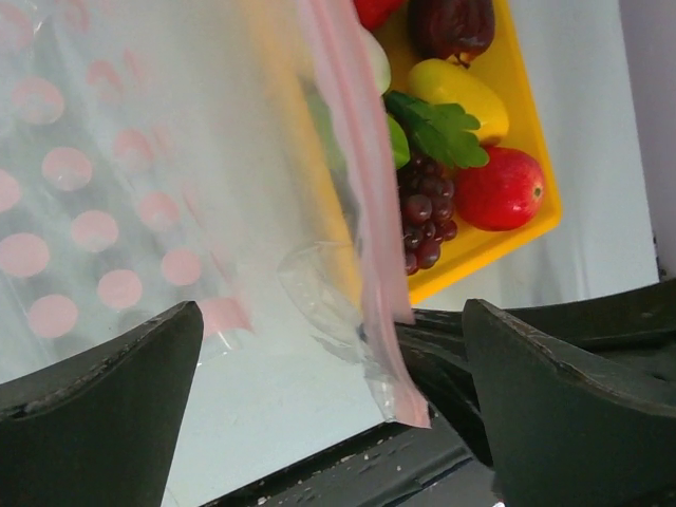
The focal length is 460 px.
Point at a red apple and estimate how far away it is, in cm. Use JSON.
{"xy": [499, 192], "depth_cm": 39.4}
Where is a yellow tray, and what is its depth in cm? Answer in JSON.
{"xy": [480, 247], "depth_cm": 40.3}
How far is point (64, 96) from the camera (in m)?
0.292
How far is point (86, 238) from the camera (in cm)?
29.6
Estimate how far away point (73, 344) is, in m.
0.290
